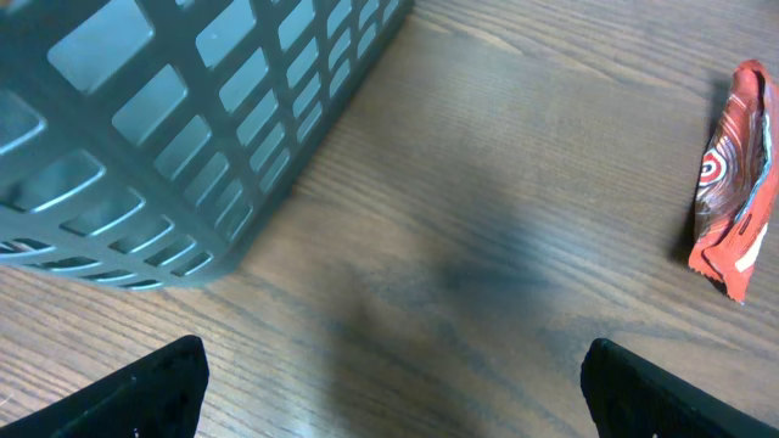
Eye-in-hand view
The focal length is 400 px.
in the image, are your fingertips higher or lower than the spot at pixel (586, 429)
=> Higher
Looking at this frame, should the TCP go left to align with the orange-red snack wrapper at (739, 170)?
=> No
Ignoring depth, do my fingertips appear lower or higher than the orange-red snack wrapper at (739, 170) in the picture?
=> Lower
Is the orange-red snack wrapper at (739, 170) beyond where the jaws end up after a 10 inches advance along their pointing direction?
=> No
